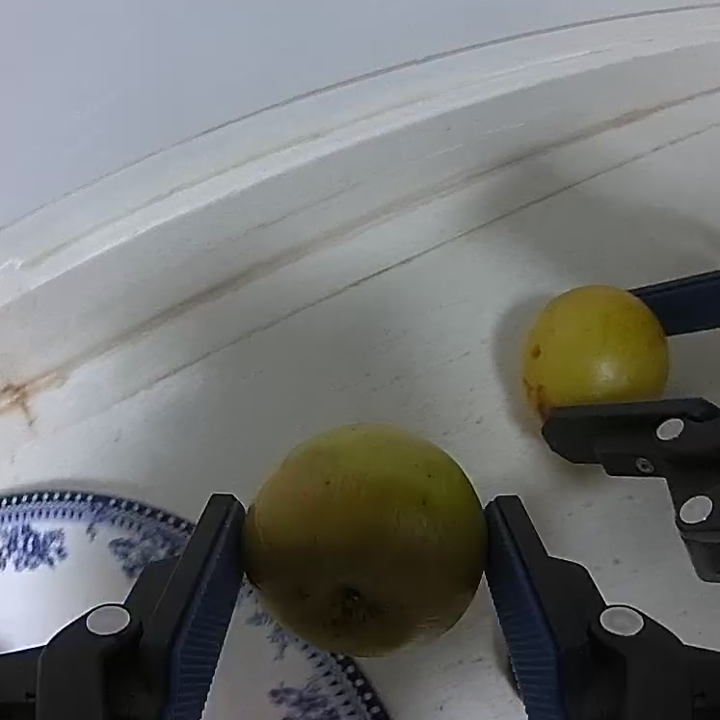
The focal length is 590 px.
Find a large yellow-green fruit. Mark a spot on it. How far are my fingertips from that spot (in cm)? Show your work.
Where the fingertips would meet: at (361, 511), depth ≈ 13.1 cm
Large yellow-green fruit: at (367, 536), depth ≈ 9.6 cm
Forward = object depth - fingertip depth = 9.6 - 13.1 = -3.5 cm
Right of the fingertips ≈ 0.1 cm
Down from the fingertips ≈ -0.5 cm
Distance = sqrt(forward^2 + right^2 + down^2) = sqrt((-3.5)^2 + 0.1^2 + (-0.5)^2) = 3.5 cm
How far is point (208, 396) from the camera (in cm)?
20.7
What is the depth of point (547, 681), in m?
0.07
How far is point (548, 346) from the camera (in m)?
0.17
